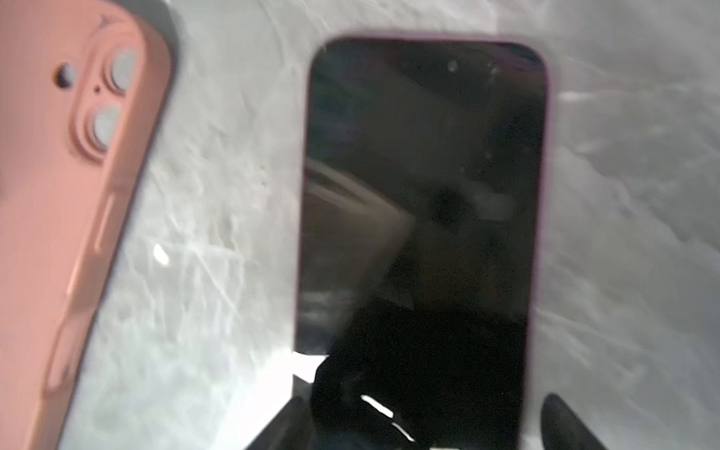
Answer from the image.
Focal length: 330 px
### If I drew a straight line from the phone at pixel <419, 181> to the spot at pixel <679, 354>, how long would it be?
9.8 cm

### depth from camera for the phone at pixel <419, 181>
10.4 cm

### Guess how far the spot at pixel <412, 155> is from the lens.
10.4 cm

### Looking at this photo, would you say the spot at pixel <679, 354> is nearer to the camera than the spot at pixel <38, 94>? Answer yes or no.
yes

